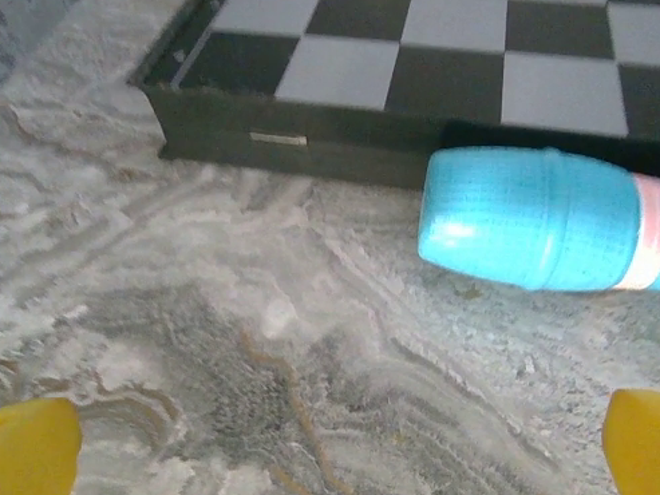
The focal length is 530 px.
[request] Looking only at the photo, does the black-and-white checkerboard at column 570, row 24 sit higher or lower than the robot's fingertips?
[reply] Higher
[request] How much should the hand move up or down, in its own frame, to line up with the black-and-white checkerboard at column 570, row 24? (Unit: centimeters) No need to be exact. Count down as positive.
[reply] -5
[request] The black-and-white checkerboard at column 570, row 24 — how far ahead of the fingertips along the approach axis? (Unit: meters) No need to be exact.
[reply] 0.15
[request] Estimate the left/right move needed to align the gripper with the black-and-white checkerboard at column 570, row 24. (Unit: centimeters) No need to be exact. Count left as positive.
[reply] -9
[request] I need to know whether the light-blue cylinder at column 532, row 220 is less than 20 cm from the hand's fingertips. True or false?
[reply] True
